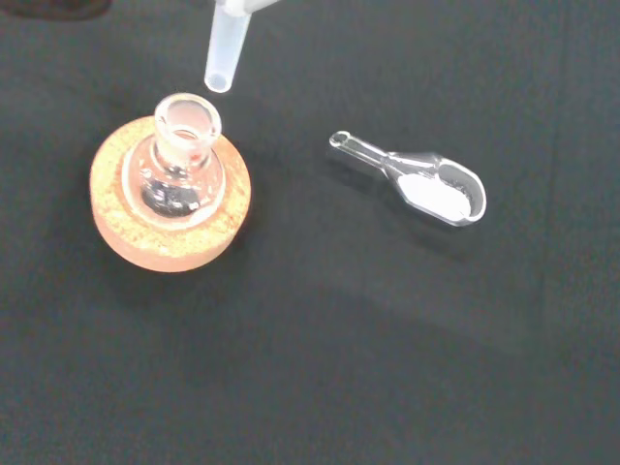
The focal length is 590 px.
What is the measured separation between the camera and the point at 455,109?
0.415 metres

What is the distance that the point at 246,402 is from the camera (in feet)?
0.998

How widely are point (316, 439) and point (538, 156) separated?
0.836 ft

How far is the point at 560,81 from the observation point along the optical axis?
1.501 feet

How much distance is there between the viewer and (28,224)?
30.0 cm

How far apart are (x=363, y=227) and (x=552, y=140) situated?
173 millimetres

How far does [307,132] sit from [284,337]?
13.1 centimetres

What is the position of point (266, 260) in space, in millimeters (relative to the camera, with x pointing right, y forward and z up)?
(-26, 333, -15)

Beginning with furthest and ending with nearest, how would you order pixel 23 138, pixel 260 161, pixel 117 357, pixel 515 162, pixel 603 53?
pixel 603 53
pixel 515 162
pixel 260 161
pixel 23 138
pixel 117 357

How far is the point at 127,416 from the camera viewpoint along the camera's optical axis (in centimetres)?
28.5

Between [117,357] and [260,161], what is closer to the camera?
[117,357]

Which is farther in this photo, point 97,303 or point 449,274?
point 449,274

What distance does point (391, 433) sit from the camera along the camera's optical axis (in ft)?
1.059

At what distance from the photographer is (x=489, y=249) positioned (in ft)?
1.261

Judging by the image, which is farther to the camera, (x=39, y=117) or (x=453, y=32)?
(x=453, y=32)

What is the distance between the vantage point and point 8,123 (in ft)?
1.028

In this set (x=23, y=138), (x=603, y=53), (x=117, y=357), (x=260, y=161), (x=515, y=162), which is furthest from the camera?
(x=603, y=53)

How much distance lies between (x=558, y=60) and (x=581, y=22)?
54 millimetres

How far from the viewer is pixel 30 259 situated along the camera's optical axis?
29.4 cm

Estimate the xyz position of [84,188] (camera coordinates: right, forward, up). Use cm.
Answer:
(-12.0, 31.5, 2.4)

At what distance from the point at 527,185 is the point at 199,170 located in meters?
0.242

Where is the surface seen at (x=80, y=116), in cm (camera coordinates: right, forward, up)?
(-12.7, 32.7, 6.4)

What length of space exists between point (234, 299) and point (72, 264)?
0.275 feet
